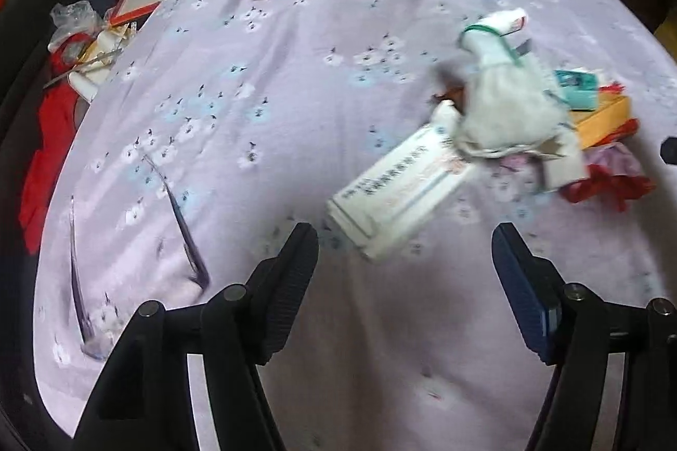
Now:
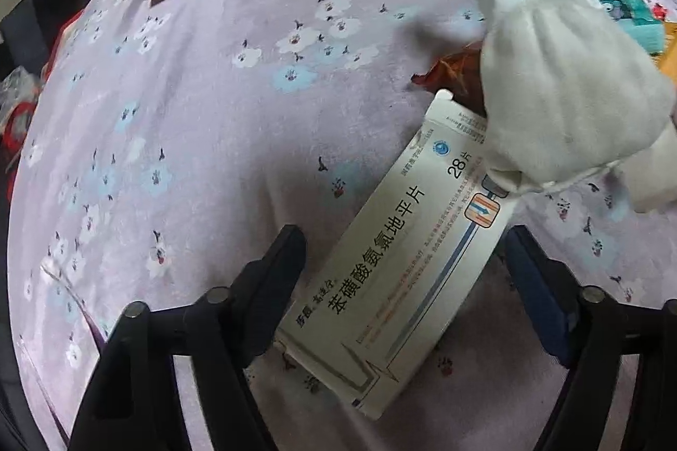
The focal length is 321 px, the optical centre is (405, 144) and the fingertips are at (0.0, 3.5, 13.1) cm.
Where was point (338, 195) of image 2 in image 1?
[379, 146]
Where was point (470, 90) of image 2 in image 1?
[462, 106]
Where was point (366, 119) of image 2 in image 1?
[402, 111]
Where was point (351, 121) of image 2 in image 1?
[392, 110]
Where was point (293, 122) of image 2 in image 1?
[358, 103]
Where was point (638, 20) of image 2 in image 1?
[582, 87]
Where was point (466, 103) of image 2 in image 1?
[458, 109]
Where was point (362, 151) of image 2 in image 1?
[396, 127]
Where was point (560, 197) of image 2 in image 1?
[503, 178]
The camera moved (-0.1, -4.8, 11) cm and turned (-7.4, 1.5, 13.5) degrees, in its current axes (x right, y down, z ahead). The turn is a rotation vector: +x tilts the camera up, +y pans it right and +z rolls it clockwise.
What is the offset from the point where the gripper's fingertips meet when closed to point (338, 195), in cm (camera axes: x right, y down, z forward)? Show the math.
In image 1: (379, 146)
Lens distortion: small
With the camera's turn undone = (379, 146) rotated by (7.4, -1.5, -13.5) degrees = (367, 112)
Disparity in y = 112 - 195 = -83 px
Pixels from centre = 112 - 144 = -32 px
Depth = (focal length * move down - pixels from centre * move ahead) / disparity = (321 * (-4.8) - (-32) * 11) / (-83) = (-1540.8 - (-352)) / (-83) = -1188.8 / (-83) = 14.3 cm
Right of the camera = (x - centre x) * depth / focal length = (338 - 405) * 14.3 / 321 = -3.0 cm
Down from the camera = (y - centre y) * depth / focal length = (195 - 144) * 14.3 / 321 = 2.3 cm
Offset = (right, down, depth) - fingertips = (-3.0, 2.3, 14.3) - (0.0, 3.5, 13.1) = (-3.0, -1.2, 1.2) cm
Between the fingers? no
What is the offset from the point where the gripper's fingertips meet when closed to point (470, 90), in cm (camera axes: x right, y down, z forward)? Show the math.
In image 1: (462, 106)
Lens distortion: small
With the camera's turn undone = (462, 106) rotated by (7.4, -1.5, -13.5) degrees = (439, 52)
Disparity in y = 52 - 90 = -38 px
Pixels from centre = 52 - 144 = -92 px
Depth = (focal length * move down - pixels from centre * move ahead) / disparity = (321 * (-4.8) - (-92) * 11) / (-38) = (-1540.8 - (-1012)) / (-38) = -528.8 / (-38) = 13.9 cm
Right of the camera = (x - centre x) * depth / focal length = (470 - 405) * 13.9 / 321 = 2.8 cm
Down from the camera = (y - centre y) * depth / focal length = (90 - 144) * 13.9 / 321 = -2.3 cm
Offset = (right, down, depth) - fingertips = (2.8, -2.3, 13.9) - (0.0, 3.5, 13.1) = (2.8, -5.8, 0.8) cm
Between the fingers? no
